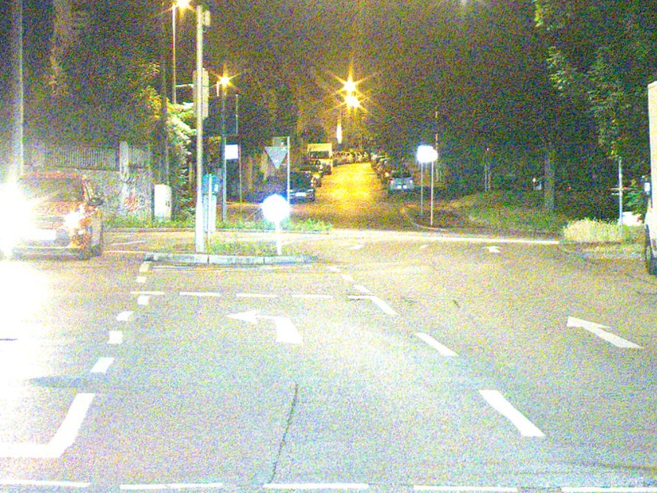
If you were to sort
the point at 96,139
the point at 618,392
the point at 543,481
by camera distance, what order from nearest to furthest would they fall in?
the point at 543,481, the point at 618,392, the point at 96,139

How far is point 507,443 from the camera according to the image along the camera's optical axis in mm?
13590

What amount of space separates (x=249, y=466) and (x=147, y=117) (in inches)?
2473

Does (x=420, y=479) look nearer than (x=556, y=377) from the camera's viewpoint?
Yes

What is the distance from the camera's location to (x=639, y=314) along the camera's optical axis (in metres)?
27.0

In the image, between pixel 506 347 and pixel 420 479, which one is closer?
pixel 420 479

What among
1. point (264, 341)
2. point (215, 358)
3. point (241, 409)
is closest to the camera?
point (241, 409)

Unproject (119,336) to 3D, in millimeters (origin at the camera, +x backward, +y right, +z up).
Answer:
(-21578, -1932, -823)

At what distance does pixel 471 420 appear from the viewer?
14.9 metres

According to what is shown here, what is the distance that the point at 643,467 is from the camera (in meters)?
12.6

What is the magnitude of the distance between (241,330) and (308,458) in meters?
10.1

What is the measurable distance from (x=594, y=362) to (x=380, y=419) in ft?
16.8

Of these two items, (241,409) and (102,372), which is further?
(102,372)

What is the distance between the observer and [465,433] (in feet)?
46.9

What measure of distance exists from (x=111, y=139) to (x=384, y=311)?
153 ft

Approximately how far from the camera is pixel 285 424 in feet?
47.7

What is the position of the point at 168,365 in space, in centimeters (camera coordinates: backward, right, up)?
(-1857, -127, -94)

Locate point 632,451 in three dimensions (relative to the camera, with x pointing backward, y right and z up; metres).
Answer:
(-13.26, 1.73, -1.16)

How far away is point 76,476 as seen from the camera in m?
11.9

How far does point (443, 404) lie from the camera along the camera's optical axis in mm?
16102

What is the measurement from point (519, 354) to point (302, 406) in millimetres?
5159

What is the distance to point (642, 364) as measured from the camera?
1941 centimetres

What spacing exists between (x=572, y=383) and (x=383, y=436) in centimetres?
396
